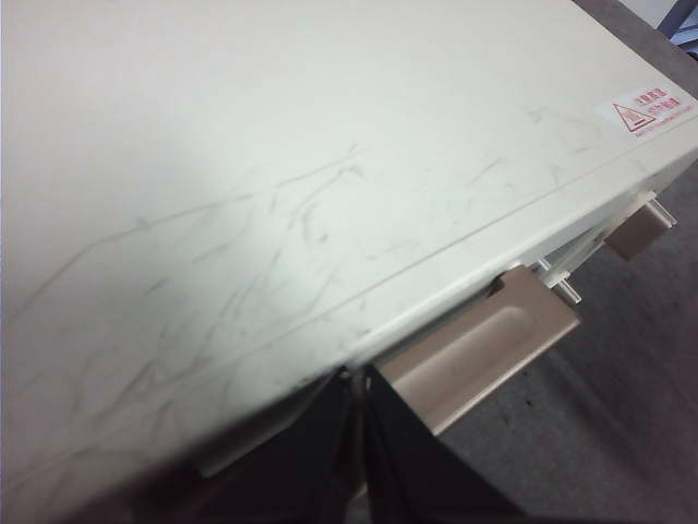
Input: Guess how far the point at (311, 344) is from the lens. Roughly is fine.
Output: 12 centimeters
Input: How far away does the point at (389, 51) sit from the point where this was shot? Roughly is fine.
Output: 19 centimeters
Input: The point at (326, 343) and the point at (608, 447): distance? Roughly is fine.
Output: 32 centimeters
Input: which is nearer, the point at (250, 199) or the point at (608, 447)
Output: the point at (250, 199)
Input: Now find how far the point at (195, 344) is from the point at (250, 199). Roughly is fine.
Output: 5 centimeters
Input: What distance is the point at (195, 344) from the camera at? Roughly is fine.
Output: 12 centimeters
